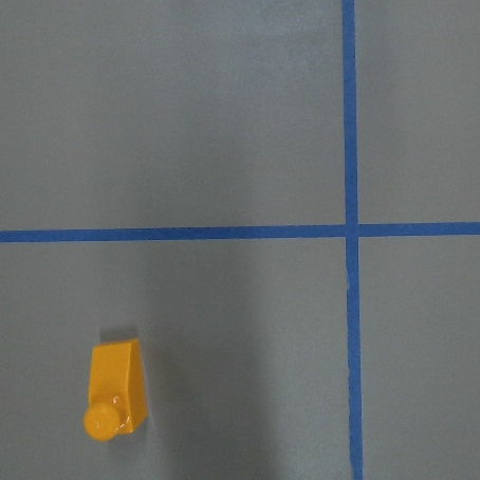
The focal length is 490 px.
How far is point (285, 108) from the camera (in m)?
0.391
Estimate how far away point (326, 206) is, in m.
0.387
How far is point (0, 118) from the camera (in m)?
0.411
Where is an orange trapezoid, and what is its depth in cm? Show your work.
Position in the image: (117, 392)
Edges: (108, 342), (117, 435)
Size in the image = √((117 − 108)² + (435 − 342)²) = 93 px
Real size ≈ 6.9 cm
Depth = focal length × real size / size in the image = 490 × 6.9 / 93 = 36.4 cm
